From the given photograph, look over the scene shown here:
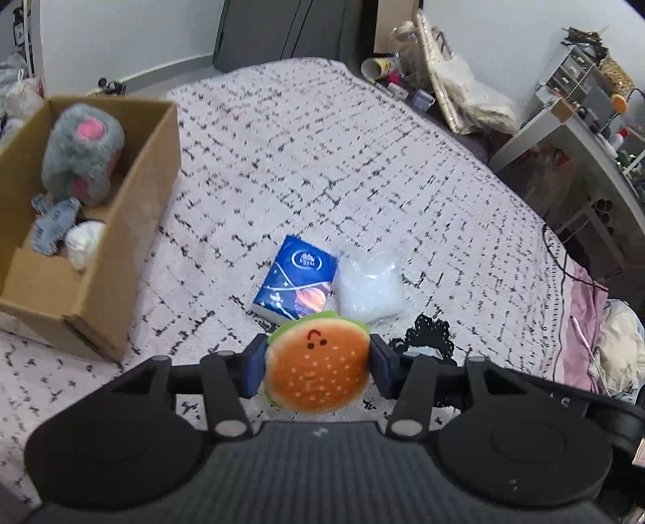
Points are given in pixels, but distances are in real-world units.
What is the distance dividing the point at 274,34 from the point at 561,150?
120.7cm

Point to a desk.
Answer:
(585, 133)

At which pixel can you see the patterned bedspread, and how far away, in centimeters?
(302, 161), 33.5 centimeters

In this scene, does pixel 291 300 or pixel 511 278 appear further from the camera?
pixel 511 278

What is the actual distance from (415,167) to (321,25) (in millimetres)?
957

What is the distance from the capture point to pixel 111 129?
0.612ft

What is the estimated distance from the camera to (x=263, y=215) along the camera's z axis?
0.28m

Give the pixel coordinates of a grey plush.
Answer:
[83,153]

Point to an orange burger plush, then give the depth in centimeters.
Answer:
(319,363), 12.1 centimeters

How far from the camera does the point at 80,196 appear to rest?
200 mm

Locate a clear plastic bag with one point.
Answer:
[369, 288]

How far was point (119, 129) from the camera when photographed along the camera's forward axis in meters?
0.20

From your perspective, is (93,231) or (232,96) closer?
(93,231)

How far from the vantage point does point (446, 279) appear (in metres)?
0.31

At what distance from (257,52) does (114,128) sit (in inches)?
51.01

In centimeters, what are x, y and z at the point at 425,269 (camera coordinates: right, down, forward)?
(11.1, 0.1, 30.4)

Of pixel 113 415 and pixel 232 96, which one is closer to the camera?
pixel 113 415

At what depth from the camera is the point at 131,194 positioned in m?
0.16

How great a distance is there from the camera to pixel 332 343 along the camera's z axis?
125mm

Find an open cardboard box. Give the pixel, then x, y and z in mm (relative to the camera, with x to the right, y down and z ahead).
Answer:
(129,226), at (-124, -28, 166)

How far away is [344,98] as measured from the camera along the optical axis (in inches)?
18.25

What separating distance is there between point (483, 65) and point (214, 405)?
1.08 m

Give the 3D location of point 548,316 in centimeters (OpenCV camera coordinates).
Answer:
(33.8, 7.0, 34.6)
